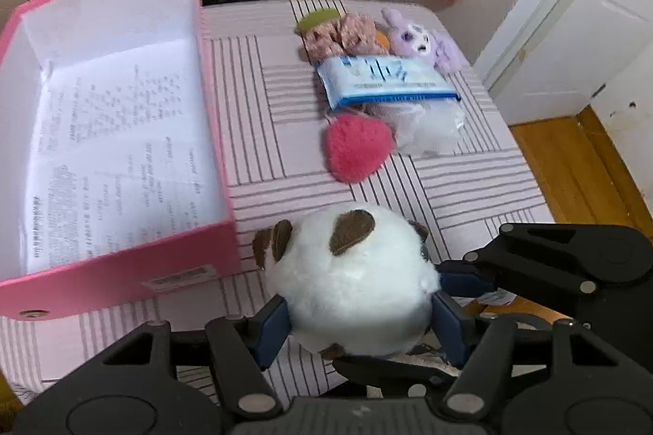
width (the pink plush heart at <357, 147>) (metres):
0.06
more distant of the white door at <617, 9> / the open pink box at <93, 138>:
white door
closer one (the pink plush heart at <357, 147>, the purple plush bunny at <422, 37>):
pink plush heart
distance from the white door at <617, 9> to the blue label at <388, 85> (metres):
1.06
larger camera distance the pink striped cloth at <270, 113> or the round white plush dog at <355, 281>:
pink striped cloth
